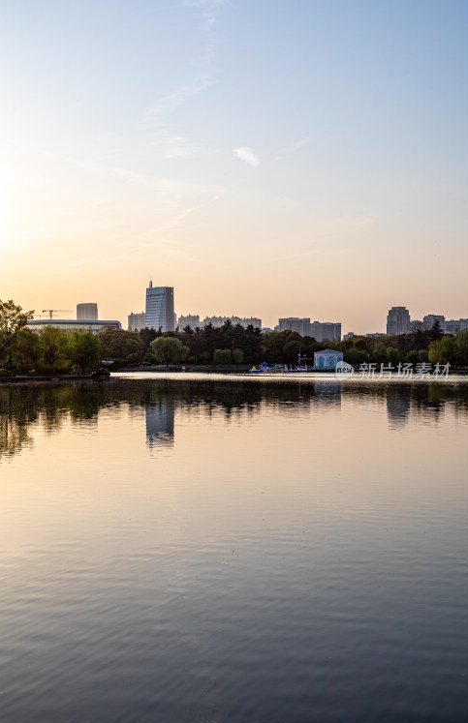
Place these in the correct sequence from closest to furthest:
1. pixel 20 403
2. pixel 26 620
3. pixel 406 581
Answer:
1. pixel 26 620
2. pixel 406 581
3. pixel 20 403

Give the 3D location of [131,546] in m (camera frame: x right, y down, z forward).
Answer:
(-2.00, 3.61, 13.02)

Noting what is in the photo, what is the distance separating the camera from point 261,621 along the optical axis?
9.22m

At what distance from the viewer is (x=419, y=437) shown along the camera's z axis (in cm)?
3025

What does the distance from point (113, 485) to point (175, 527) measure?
5.06m

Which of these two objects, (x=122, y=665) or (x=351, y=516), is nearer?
(x=122, y=665)

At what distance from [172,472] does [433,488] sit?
7.85m

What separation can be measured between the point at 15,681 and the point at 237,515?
8.37 meters

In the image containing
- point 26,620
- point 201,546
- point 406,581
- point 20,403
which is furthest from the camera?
point 20,403

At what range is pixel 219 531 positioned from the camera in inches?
554

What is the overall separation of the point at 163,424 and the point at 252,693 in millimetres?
29124

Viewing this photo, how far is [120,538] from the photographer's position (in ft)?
44.6

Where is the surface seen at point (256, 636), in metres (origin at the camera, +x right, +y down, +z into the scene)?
(0.29, 3.60, 8.73)

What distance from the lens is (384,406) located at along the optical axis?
51.0 meters

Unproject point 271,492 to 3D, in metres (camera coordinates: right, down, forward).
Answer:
(1.02, 3.53, 18.01)

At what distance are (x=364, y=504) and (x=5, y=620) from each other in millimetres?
9695

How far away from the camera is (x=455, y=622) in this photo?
9176mm

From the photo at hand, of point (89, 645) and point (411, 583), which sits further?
point (411, 583)

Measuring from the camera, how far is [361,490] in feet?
60.1

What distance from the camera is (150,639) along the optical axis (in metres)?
8.62

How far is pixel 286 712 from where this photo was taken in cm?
691

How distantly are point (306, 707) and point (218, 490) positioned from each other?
11382 millimetres

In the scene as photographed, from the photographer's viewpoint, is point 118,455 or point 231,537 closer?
point 231,537
